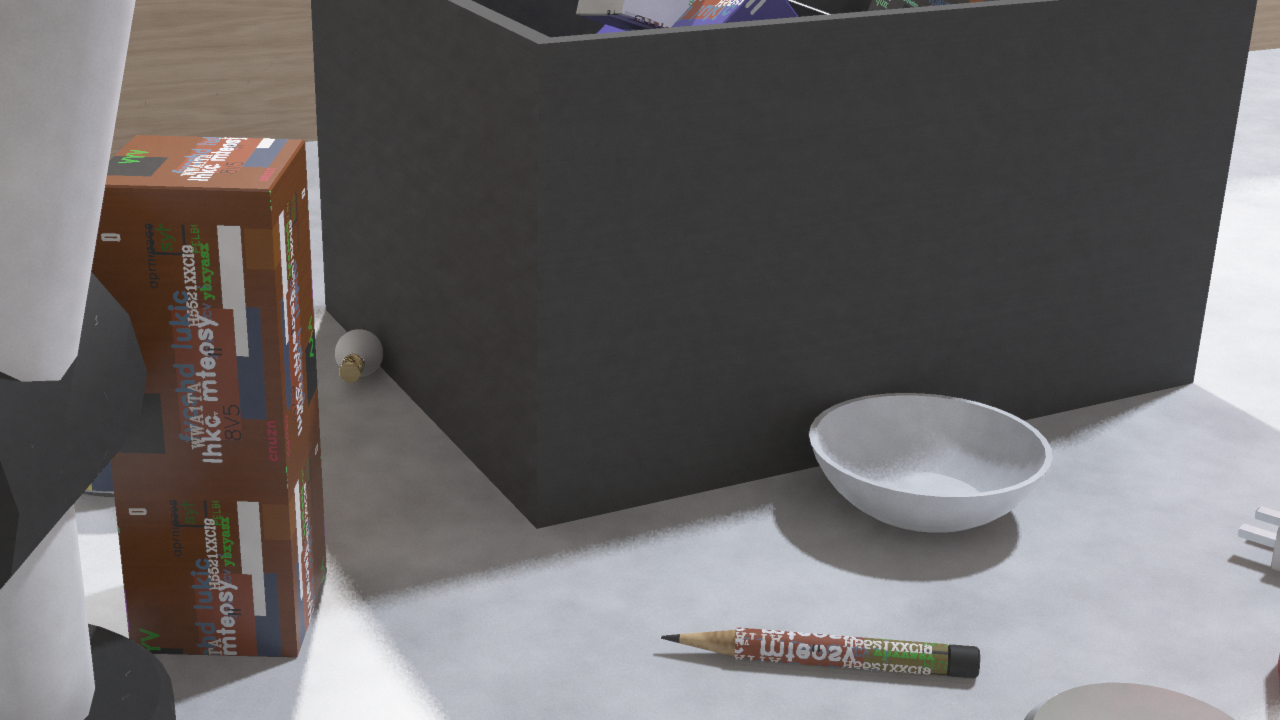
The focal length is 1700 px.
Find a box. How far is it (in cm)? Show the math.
Position in the image: (217, 394)
Edge pixels: (194, 137), (221, 655)
Span in pixels = √((221 - 194)² + (655 - 137)²) = 519 px
Real span ≈ 20.0 cm
Depth = focal length · real span / span in pixels = 1700 · 20.0 / 519 = 65.5 cm
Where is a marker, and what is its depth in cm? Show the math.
Position in the image: (838, 651)
Edge pixels: (661, 637), (979, 662)
Span in pixels = √((979 - 661)² + (662 - 637)²) = 319 px
Real span ≈ 12.4 cm
Depth = focal length · real span / span in pixels = 1700 · 12.4 / 319 = 66.1 cm
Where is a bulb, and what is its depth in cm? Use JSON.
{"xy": [358, 355], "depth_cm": 90.0}
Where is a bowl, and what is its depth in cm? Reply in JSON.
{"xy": [929, 459], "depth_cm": 82.5}
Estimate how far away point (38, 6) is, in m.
0.445
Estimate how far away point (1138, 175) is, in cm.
86.5
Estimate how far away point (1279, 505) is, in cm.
80.8
